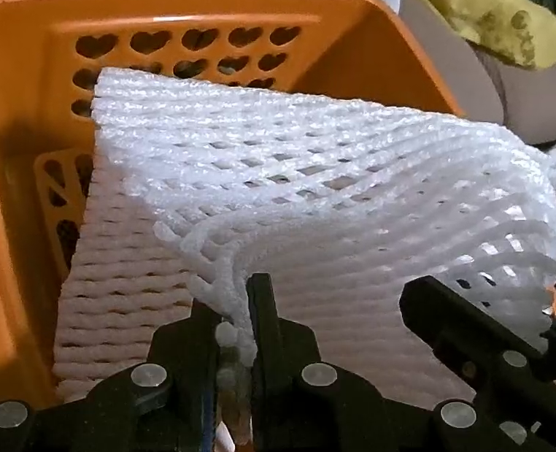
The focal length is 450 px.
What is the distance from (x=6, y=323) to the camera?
10.0 centimetres

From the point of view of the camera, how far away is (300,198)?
0.466 ft

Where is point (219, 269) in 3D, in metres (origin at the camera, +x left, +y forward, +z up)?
(0.015, 0.119, -0.012)

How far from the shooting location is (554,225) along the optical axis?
120 mm

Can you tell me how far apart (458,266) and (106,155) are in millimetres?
113

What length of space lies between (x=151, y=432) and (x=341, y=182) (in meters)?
0.101

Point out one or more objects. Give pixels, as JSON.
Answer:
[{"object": "white foam net sheet", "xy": [308, 198]}]

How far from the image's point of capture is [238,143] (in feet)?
0.449

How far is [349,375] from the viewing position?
0.083m

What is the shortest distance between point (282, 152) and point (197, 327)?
0.217 ft

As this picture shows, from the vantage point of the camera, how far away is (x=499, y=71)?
0.709m

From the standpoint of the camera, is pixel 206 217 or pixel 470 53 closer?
pixel 206 217

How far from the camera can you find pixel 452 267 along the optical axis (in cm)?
13.6

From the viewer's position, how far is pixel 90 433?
0.209 ft

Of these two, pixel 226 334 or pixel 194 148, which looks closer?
pixel 226 334

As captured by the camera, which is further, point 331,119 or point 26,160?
point 26,160

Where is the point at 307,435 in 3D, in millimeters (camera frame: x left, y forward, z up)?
(-6, 74, -37)

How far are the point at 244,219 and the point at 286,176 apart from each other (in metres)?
0.021
